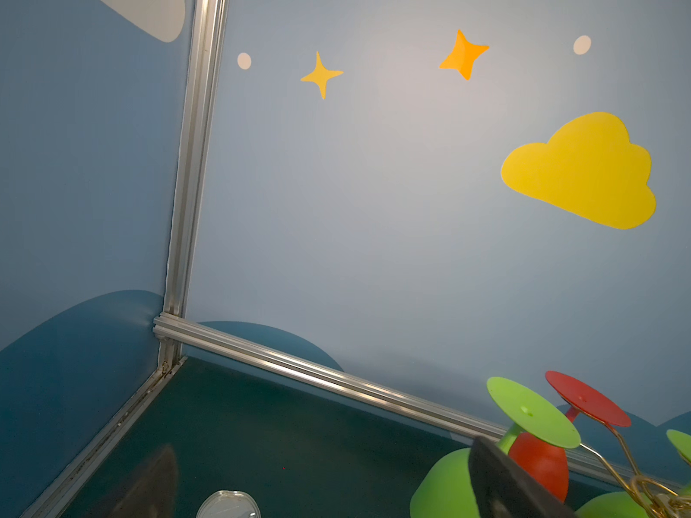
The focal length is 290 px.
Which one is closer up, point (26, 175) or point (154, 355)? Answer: point (26, 175)
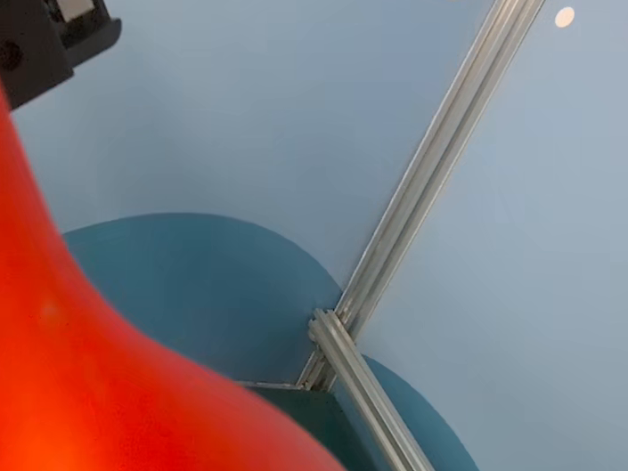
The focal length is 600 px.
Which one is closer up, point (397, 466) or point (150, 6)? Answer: point (150, 6)
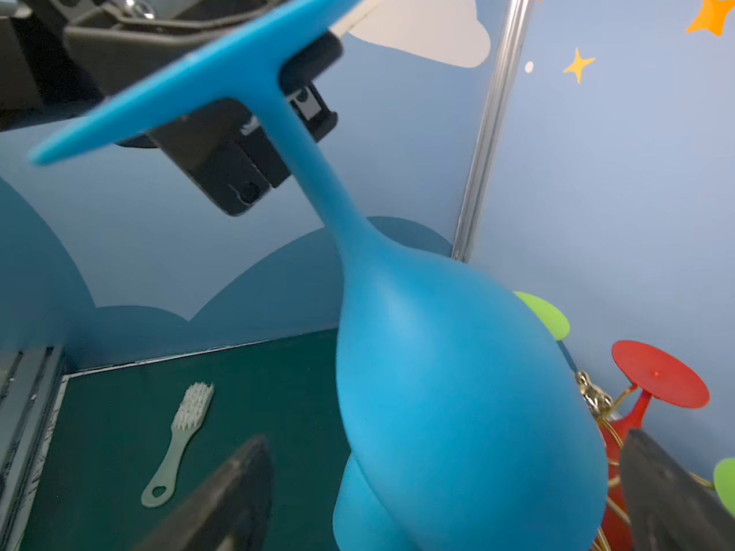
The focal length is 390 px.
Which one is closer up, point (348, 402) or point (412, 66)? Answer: point (348, 402)
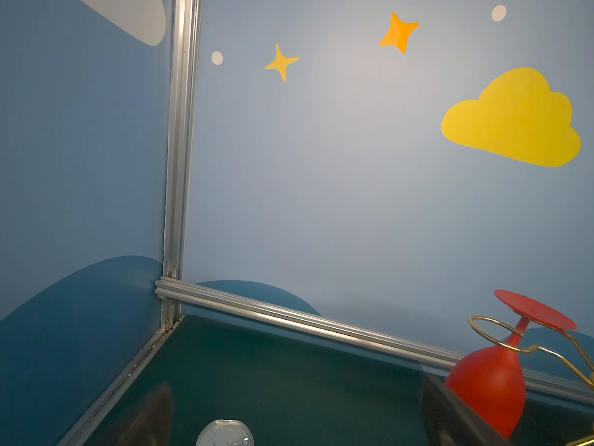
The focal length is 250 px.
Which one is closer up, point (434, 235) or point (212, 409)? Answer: point (212, 409)
